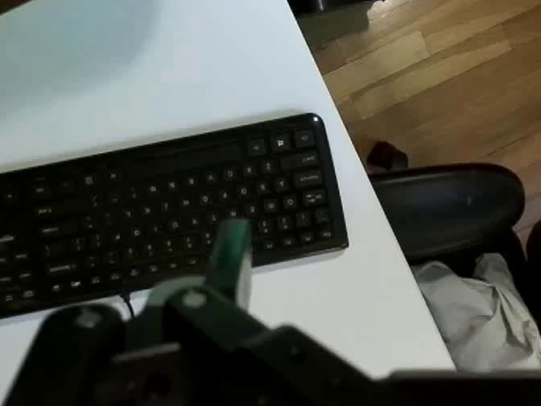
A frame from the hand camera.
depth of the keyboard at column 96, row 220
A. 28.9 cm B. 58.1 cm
B. 58.1 cm

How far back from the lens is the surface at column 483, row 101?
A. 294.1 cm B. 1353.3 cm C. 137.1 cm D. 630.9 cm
C. 137.1 cm

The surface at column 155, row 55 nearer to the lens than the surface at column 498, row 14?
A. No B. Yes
B. Yes

